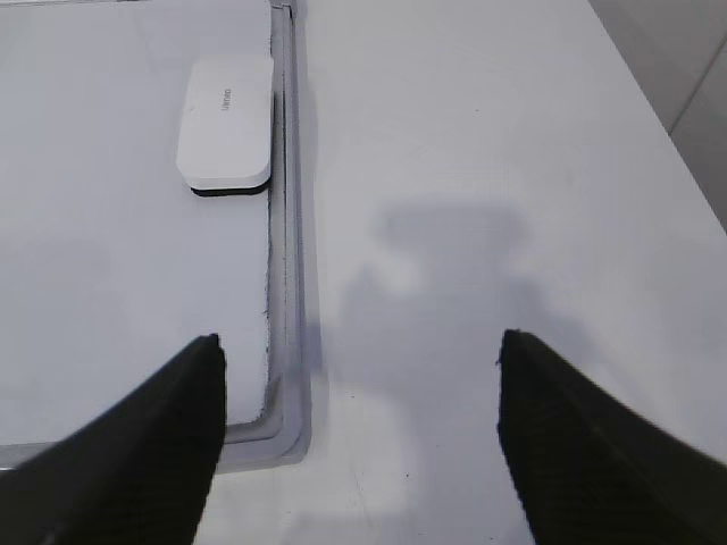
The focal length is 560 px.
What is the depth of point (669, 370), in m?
0.33
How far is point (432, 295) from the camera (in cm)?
35.4
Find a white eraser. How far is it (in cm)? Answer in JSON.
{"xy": [225, 131], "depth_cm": 38.4}
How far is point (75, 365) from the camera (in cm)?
31.6
